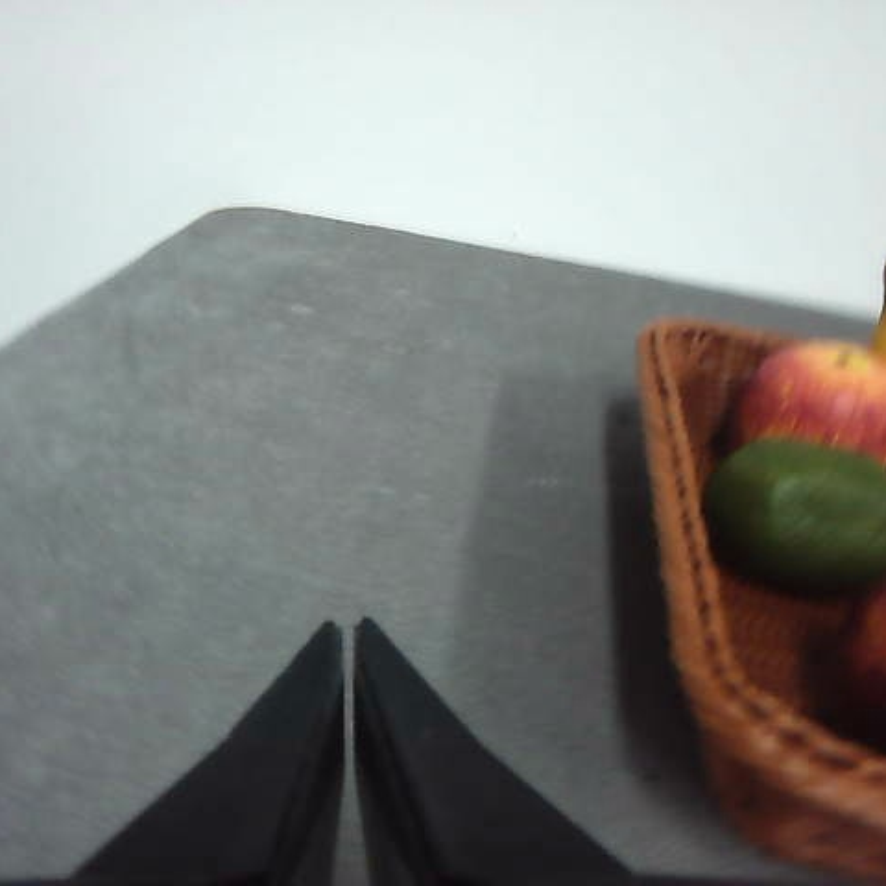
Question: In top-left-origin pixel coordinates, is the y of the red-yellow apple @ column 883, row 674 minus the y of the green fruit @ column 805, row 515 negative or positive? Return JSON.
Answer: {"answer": "positive"}

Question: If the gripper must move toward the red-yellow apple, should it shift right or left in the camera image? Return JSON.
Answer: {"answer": "right"}

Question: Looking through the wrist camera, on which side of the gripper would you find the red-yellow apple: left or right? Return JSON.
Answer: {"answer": "right"}

